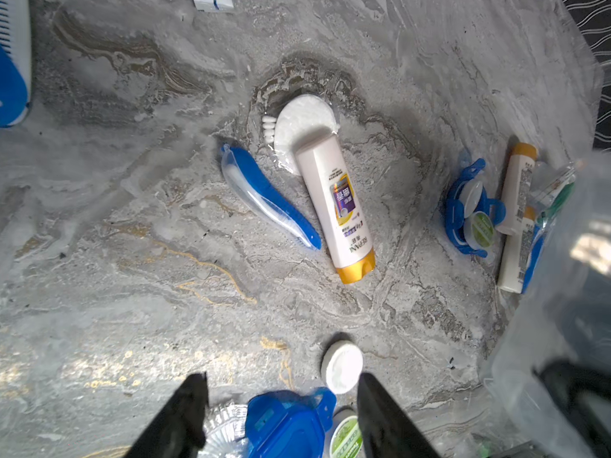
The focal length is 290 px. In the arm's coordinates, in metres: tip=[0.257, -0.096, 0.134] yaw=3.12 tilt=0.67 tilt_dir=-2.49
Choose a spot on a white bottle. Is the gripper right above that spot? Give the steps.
White bottle: at (321, 163)
Where the gripper would land: (189, 295)
Offset right in the image: about 0.095 m
Offset up in the image: about 0.088 m
Image right, in the arm's axes = (cos(yaw), sin(yaw)) = (cos(3.12), sin(3.12)) = (-1.000, 0.022)
Image up, in the arm's axes = (-sin(yaw), cos(yaw)) = (-0.022, -1.000)
Move = offset right * image right + offset up * image up = 0.095 * (-1.000, 0.022) + 0.088 * (-0.022, -1.000) = (-0.097, -0.086) m
Goal = tip + move = (0.257, -0.096) + (-0.097, -0.086) = (0.160, -0.182) m
Length of the move = sqrt((-0.097)^2 + (-0.086)^2) = 0.130 m
Lined up (within 0.02 m)? 0.130 >= 0.02, so no
